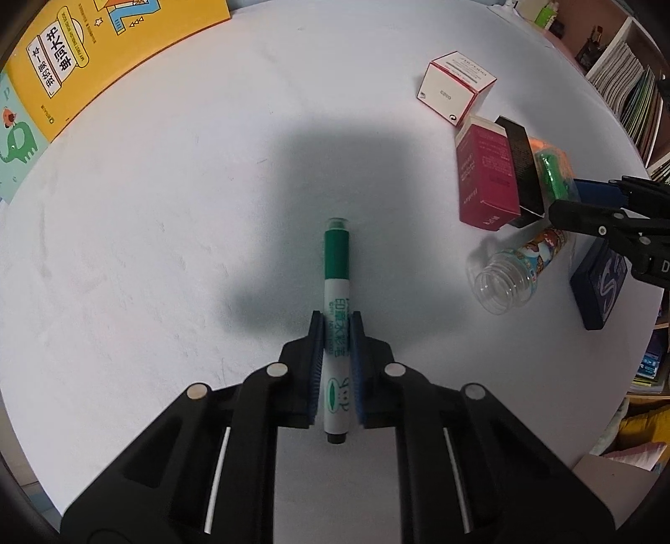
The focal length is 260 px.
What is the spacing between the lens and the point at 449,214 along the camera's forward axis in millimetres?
141

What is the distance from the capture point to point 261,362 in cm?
11.8

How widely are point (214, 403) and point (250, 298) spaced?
0.216ft

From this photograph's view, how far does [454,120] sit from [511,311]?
0.450 ft

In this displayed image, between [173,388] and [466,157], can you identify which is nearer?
[173,388]

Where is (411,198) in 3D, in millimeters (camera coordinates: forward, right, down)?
(143, 43, -36)

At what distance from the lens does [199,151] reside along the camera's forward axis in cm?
14.7

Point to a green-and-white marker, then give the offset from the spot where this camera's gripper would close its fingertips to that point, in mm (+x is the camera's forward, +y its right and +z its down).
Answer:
(336, 267), offset (-10, 0, -32)

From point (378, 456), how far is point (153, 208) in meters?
0.201

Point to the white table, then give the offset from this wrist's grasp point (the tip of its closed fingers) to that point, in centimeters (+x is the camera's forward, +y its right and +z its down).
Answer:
(168, 210), offset (0.6, -10.7, -6.7)

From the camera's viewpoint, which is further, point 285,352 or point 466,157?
point 466,157

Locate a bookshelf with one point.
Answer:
(628, 83)

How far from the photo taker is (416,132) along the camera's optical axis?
0.511 ft

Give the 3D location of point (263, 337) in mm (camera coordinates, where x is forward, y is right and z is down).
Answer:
(121, -37, 38)

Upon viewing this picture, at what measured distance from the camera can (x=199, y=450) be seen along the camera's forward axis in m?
0.046

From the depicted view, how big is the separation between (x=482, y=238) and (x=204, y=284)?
0.163 m

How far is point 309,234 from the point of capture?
135 mm

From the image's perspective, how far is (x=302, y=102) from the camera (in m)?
0.159

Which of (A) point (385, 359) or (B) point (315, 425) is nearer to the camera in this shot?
(A) point (385, 359)

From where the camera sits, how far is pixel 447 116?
15.6cm
